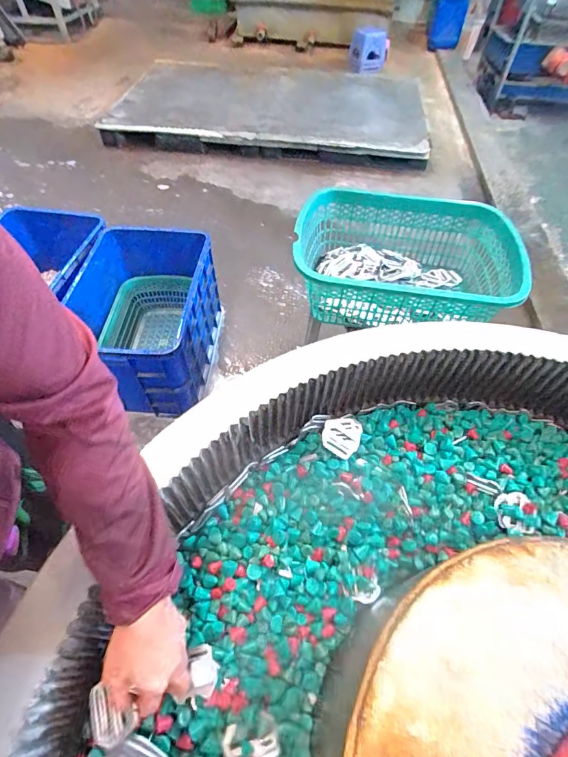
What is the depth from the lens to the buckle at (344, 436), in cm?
62.3
